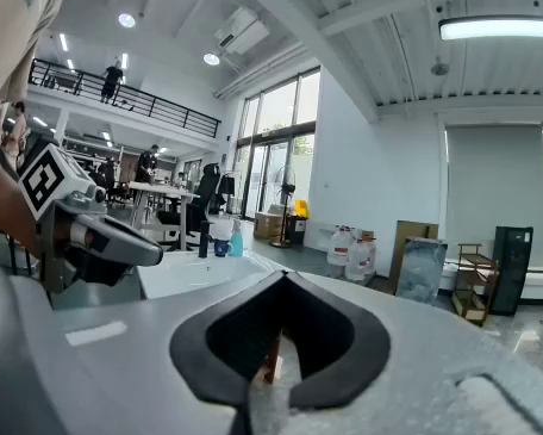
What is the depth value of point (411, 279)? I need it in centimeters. About 177.1 centimeters
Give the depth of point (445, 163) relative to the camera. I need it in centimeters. About 179.4 centimeters
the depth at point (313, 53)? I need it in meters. About 1.298 meters
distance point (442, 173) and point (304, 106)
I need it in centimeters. About 344.4 centimeters
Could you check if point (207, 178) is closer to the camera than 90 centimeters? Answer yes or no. No
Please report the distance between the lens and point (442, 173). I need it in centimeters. About 184.3 centimeters
